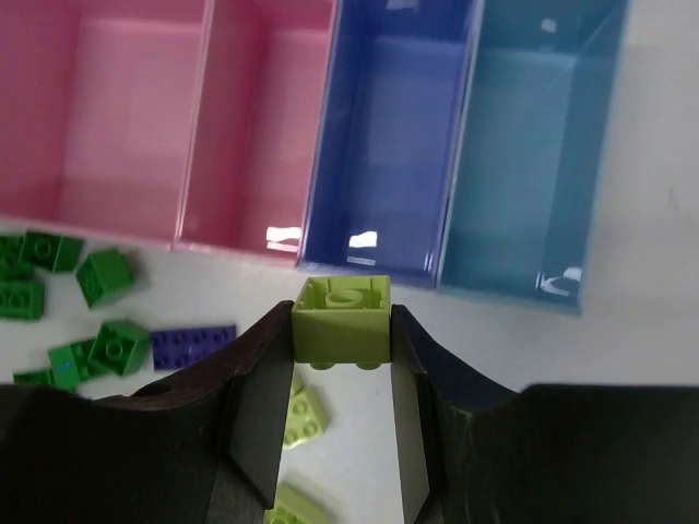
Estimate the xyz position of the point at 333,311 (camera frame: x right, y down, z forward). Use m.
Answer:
(-0.008, 0.017, 0.135)

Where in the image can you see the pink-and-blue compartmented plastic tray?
[371,265]

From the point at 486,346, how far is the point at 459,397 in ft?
0.770

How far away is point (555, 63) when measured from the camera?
280 millimetres

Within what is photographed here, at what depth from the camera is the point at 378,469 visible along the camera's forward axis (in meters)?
0.302

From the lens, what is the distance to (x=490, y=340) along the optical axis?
290 mm

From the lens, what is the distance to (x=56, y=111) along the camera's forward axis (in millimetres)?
317

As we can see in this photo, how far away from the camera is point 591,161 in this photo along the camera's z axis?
22.9 centimetres

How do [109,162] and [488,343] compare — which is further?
[109,162]

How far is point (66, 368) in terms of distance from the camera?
302mm

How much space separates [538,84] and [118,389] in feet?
1.238

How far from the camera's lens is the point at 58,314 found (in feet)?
1.102

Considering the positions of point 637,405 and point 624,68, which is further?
point 624,68

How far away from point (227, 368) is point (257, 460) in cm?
2.1

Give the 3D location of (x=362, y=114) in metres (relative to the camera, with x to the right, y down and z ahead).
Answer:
(0.002, -0.100, 0.295)

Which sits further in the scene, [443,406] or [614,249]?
[614,249]

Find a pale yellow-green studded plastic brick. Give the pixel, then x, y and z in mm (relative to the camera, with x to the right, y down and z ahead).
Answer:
(341,311), at (-6, 17, 134)

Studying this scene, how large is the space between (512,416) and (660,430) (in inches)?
0.44

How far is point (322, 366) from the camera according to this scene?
5.60 inches
